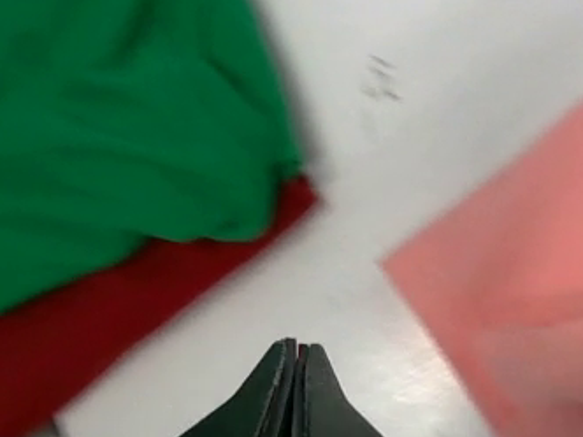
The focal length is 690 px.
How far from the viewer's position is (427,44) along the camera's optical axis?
345 mm

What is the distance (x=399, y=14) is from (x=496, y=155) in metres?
0.090

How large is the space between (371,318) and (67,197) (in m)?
0.156

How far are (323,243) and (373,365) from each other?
66 millimetres

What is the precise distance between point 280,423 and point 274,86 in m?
0.258

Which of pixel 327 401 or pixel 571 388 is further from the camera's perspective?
pixel 571 388

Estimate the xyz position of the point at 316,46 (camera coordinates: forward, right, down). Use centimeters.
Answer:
(36.8, 1.4, -9.0)

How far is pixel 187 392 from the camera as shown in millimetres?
359

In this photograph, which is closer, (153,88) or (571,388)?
(571,388)

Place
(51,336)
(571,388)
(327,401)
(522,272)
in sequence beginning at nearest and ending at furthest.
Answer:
(327,401) < (571,388) < (522,272) < (51,336)

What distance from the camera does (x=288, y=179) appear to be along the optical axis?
328 mm

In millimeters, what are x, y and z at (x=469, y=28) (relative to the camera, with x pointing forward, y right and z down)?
(339, 87, -92)

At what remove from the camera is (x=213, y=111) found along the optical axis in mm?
312

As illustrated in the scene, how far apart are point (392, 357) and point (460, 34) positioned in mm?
161

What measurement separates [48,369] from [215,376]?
3.49 inches

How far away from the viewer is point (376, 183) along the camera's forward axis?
1.120 ft

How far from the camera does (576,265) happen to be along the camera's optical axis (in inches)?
11.73

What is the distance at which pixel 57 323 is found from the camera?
0.360 m

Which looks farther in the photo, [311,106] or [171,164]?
[311,106]

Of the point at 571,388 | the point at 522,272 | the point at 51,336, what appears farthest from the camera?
the point at 51,336

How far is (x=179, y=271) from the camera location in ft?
1.113

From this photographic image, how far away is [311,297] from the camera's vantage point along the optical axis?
1.124 ft

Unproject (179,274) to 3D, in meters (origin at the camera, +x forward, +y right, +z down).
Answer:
(0.340, -0.054, 0.028)
